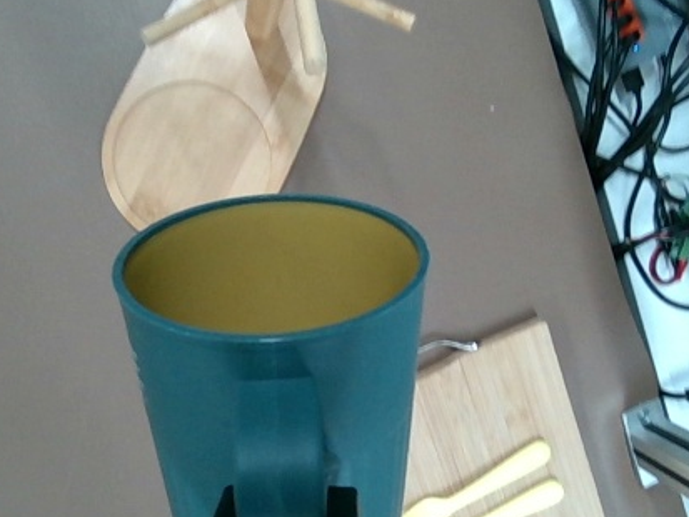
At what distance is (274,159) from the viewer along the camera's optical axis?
51.1 cm

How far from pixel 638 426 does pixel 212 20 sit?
19.92 inches

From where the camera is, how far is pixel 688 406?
613mm

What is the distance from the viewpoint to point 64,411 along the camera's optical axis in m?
0.505

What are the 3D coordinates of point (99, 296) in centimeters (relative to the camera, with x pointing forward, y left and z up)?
(50.4, 19.3, -3.0)

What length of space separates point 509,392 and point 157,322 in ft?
1.544

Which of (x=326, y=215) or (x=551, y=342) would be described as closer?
(x=326, y=215)

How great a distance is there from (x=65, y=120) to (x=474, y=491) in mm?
449

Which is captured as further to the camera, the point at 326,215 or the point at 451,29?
the point at 451,29

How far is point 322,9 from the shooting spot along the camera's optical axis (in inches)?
20.48

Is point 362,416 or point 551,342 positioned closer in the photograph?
point 362,416

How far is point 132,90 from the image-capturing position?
48.7 centimetres

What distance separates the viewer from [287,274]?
0.206m

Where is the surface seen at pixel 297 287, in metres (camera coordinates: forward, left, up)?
(0.207, 0.015, -0.010)

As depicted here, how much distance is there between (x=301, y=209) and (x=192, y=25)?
0.348 metres

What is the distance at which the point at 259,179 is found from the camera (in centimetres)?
51.0

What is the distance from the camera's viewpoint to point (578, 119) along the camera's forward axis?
1.861 feet
